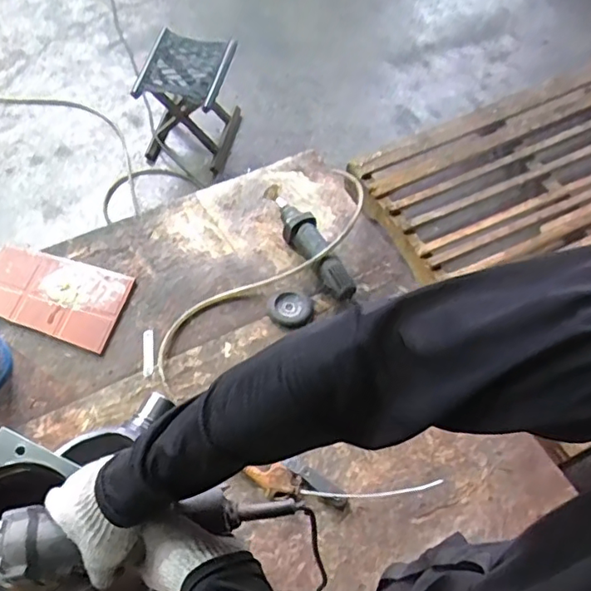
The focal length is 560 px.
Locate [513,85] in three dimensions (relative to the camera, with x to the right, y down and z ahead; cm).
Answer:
(85.5, -81.8, 247.1)

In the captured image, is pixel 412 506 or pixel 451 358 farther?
pixel 412 506

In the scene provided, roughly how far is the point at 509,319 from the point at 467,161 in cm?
182.0

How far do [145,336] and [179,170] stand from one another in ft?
3.98

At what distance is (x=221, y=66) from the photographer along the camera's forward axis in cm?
224.8

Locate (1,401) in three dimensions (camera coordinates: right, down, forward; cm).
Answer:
(-56.3, 20.1, 102.0)

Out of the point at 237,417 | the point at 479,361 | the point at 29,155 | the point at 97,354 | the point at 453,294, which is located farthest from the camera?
the point at 29,155

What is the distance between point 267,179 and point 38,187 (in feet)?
3.59

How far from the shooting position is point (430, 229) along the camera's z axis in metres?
1.86

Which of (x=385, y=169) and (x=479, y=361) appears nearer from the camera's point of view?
(x=479, y=361)

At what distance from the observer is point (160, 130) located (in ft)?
7.43

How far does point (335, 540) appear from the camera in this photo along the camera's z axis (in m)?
0.91

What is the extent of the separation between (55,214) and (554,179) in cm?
165.0

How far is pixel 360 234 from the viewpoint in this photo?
51.78 inches

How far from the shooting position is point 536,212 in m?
1.83

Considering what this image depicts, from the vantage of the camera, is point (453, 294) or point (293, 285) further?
point (293, 285)

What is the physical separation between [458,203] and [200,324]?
1.09 meters

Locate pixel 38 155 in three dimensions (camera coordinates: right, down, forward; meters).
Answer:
(-0.971, -0.524, 2.139)

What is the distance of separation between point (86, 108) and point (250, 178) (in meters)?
1.36

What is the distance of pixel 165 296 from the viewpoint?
1.18 m

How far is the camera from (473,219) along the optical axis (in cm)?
186.5

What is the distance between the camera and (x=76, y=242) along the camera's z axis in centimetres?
124.2

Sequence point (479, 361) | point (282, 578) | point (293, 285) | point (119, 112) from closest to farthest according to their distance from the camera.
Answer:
point (479, 361) < point (282, 578) < point (293, 285) < point (119, 112)
